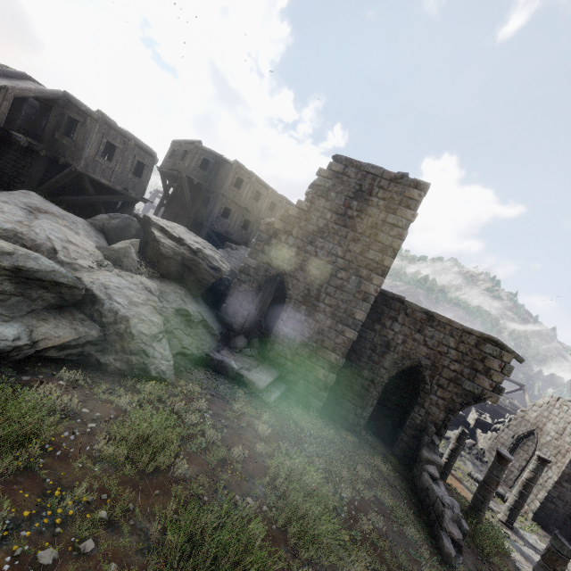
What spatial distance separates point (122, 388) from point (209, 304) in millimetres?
7678

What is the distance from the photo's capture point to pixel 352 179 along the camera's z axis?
40.4ft

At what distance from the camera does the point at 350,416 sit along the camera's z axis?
41.9 feet

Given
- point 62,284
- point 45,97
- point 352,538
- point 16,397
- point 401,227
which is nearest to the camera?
point 16,397

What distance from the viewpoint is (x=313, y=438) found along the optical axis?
962cm

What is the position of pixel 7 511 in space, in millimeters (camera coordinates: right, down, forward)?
(-3257, 2650, 3346)

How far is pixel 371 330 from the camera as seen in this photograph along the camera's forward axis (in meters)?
12.8

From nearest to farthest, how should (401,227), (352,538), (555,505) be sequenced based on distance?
(352,538) < (401,227) < (555,505)

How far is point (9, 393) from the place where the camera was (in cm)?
452

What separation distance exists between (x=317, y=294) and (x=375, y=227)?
3.71 meters

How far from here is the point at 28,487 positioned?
3711 mm

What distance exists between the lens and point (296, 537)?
5.01 metres

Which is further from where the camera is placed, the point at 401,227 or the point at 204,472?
the point at 401,227

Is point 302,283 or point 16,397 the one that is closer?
point 16,397

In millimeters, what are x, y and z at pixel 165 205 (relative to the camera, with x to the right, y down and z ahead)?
(-12524, -8334, 29797)

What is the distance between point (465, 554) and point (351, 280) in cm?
972

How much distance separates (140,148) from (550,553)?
80.6 ft

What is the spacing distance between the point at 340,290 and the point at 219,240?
59.4 ft

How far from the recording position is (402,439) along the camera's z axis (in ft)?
40.1

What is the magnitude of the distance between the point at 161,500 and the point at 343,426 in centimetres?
989

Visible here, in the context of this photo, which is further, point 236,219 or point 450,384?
point 236,219

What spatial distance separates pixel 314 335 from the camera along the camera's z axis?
40.3 ft

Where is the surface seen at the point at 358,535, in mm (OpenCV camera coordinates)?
(1606, 5526, 6305)
